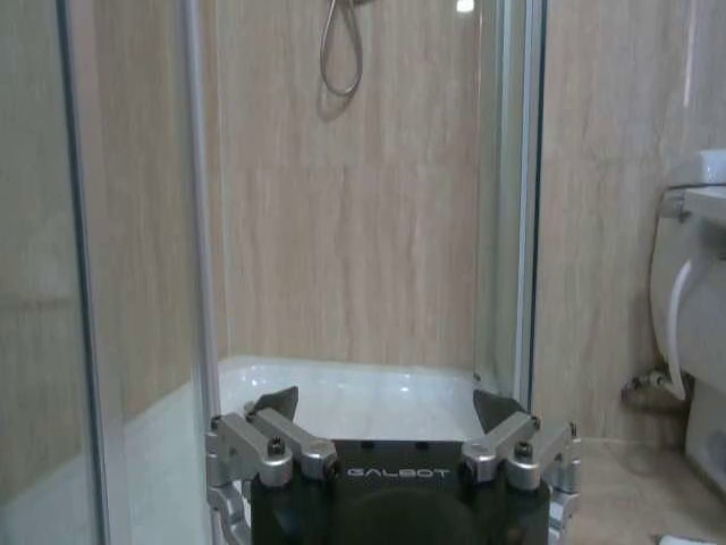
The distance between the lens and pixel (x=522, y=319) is 66.2 centimetres.
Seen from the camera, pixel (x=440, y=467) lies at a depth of 13.3 centimetres.
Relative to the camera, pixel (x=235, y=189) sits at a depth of 108.4 centimetres.
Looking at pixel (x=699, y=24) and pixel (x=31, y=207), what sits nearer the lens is pixel (x=31, y=207).
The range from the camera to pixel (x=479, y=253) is 100.4 centimetres.
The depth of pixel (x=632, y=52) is 92.8 centimetres.
